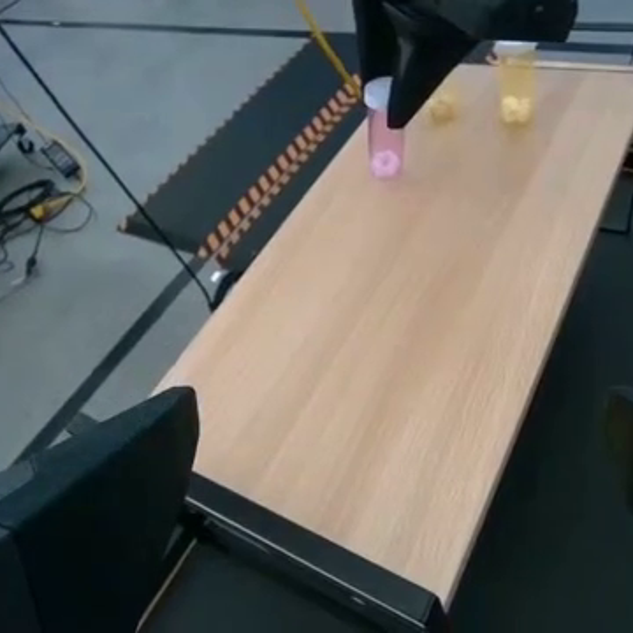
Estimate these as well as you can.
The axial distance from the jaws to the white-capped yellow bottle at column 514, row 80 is 32.8 cm.
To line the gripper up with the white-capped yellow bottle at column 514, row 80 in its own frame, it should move 10.3 cm to the right and 7.9 cm up.
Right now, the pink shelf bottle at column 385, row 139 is 28.5 cm from the gripper tips.
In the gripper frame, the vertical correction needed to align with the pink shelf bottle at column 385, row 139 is 4.1 cm up.
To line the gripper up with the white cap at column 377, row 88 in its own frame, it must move 7.0 cm up.
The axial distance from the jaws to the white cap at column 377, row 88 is 26.7 cm.
